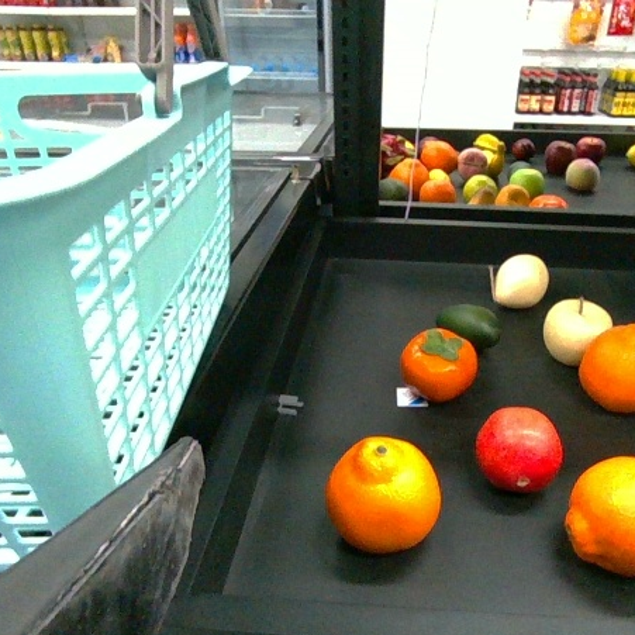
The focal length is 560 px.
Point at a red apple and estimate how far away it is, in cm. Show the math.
Location: (518, 442)
Endpoints: (476, 449), (562, 449)
Size in pixels = 562 − 476 = 86 px
Physical size ≈ 8.0 cm
Depth = focal length × physical size / size in pixels = 560 × 8.0 / 86 = 52.1 cm
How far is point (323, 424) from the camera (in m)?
0.629
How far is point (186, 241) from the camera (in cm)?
36.1
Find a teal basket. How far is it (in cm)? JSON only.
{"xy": [27, 352], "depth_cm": 19.2}
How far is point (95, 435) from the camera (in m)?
0.232
